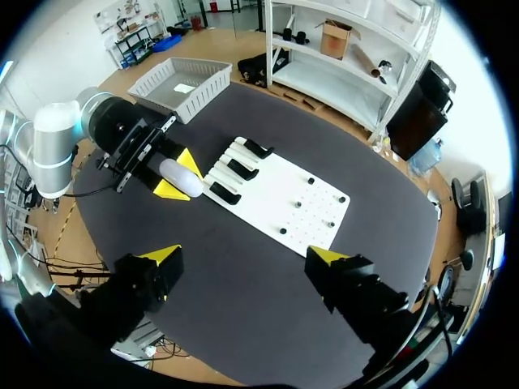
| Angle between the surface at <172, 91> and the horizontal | 1 deg |
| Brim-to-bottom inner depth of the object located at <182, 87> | 7.4 centimetres |
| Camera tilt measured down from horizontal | 71 deg |
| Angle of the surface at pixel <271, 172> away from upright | 90 deg |
